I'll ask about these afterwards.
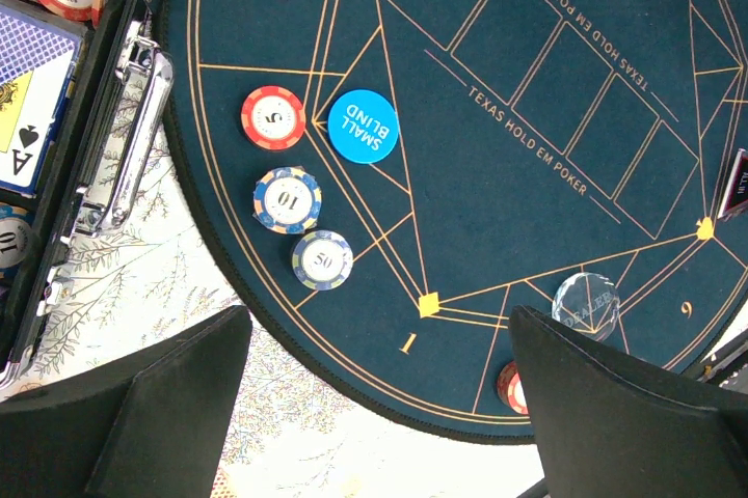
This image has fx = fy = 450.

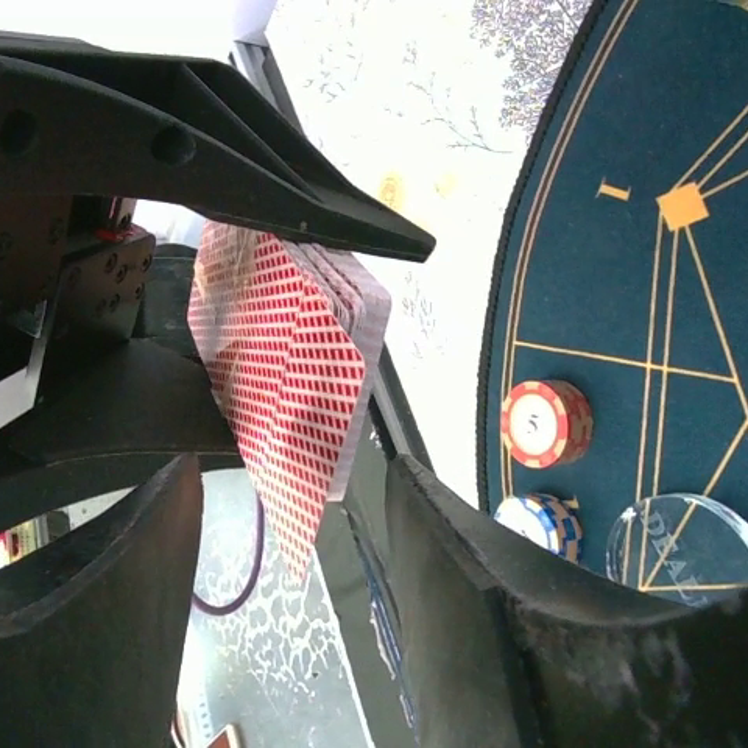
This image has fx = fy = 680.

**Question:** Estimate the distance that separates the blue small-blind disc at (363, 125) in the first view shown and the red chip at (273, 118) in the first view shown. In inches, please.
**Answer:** 2.4 inches

